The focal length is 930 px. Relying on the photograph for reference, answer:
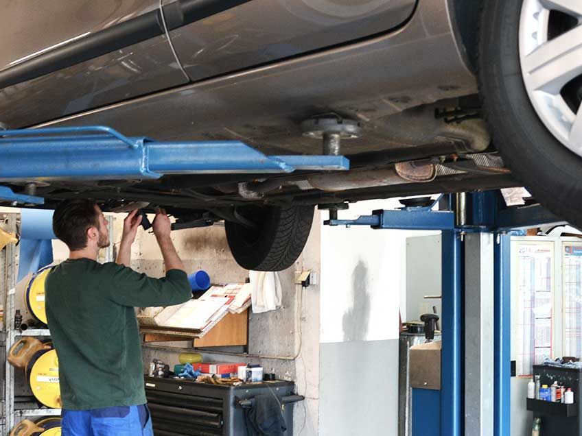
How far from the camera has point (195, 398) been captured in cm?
589

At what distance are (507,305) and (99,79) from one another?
2790 mm

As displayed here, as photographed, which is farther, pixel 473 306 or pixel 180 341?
pixel 180 341

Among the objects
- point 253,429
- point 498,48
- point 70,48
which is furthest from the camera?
point 253,429

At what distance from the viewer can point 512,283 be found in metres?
6.70

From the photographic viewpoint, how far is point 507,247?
428 centimetres

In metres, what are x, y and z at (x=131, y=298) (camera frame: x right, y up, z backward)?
(-0.54, -0.27, -3.16)

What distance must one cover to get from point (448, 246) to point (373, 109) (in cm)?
249

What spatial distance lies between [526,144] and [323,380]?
4.80 metres

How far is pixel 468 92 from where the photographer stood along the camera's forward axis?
5.44ft

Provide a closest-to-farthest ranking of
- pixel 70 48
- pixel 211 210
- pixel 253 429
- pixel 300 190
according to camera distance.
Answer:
pixel 70 48, pixel 300 190, pixel 211 210, pixel 253 429

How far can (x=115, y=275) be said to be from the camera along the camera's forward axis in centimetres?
317

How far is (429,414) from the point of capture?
5.92 meters

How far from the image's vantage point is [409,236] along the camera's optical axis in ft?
28.8

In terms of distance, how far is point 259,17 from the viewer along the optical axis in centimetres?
172

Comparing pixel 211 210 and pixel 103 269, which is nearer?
pixel 103 269

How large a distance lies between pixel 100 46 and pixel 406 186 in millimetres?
1430

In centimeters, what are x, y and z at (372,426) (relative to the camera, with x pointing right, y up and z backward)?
(56, -144, -637)

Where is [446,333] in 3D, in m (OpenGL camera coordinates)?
(0.71, -0.53, -4.25)

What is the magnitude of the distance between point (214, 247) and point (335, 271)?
1.16 metres

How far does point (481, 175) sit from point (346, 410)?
3.63 m

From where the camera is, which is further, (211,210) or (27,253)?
(27,253)

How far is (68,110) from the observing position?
2329mm
